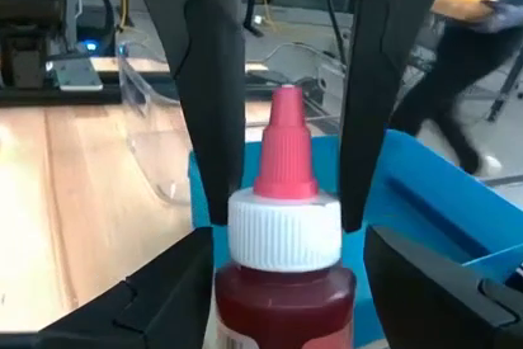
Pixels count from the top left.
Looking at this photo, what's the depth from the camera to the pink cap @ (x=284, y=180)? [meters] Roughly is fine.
0.09 m
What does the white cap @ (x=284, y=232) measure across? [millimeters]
15 mm
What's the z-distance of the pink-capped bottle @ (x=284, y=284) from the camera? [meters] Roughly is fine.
0.09 m
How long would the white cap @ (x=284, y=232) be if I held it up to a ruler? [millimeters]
25 mm
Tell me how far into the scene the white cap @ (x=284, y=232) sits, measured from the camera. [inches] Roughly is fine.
3 in
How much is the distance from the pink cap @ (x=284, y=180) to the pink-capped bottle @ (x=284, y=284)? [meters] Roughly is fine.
0.02 m
